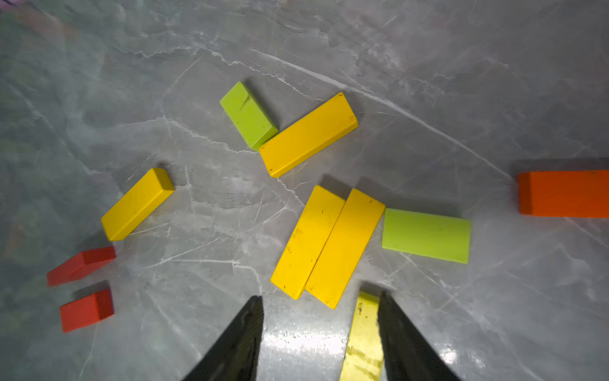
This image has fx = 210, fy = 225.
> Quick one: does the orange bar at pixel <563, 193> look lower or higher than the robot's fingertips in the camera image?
higher
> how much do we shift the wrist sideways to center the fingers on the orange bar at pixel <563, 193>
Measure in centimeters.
right: 17 cm
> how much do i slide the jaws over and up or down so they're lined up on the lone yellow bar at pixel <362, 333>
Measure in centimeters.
right: 4 cm, then down: 8 cm
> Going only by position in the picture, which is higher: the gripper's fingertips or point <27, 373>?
the gripper's fingertips
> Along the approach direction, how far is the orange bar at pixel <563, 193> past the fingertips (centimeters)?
6 cm
